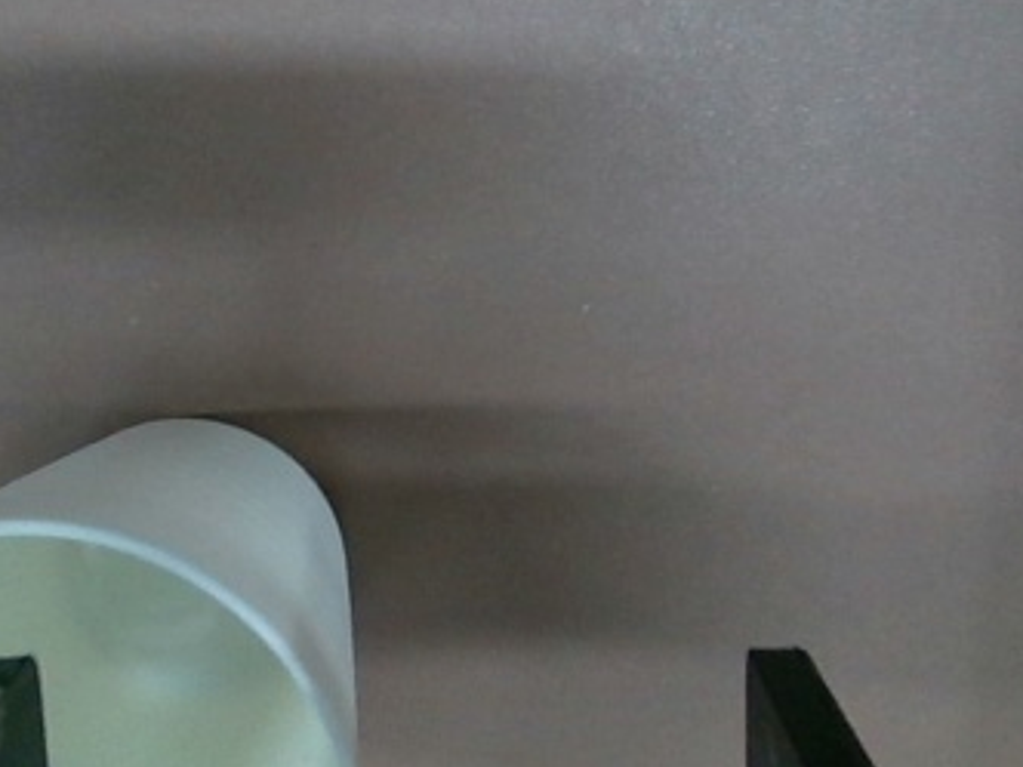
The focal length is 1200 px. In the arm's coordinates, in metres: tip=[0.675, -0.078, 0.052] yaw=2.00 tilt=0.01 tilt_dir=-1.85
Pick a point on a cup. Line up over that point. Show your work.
Cup: pixel (214, 515)
Spot straight below the gripper: (393, 669)
Offset right in the image ≈ -0.023 m
Offset up in the image ≈ 0.022 m
Image right, in the arm's axes = (cos(yaw), sin(yaw)) = (cos(2.00), sin(2.00)) = (-0.416, 0.909)
Image up, in the arm's axes = (-sin(yaw), cos(yaw)) = (-0.909, -0.416)
Move = offset right × image right + offset up × image up = -0.023 × (-0.416, 0.909) + 0.022 × (-0.909, -0.416) = (-0.010, -0.030) m
Target = tip + move = (0.675, -0.078) + (-0.010, -0.030) = (0.665, -0.108) m
Distance to move = √((-0.010)² + (-0.030)²) = 0.032 m
Lined up before the move (within 0.02 m)? 0.032 ≥ 0.02, so no
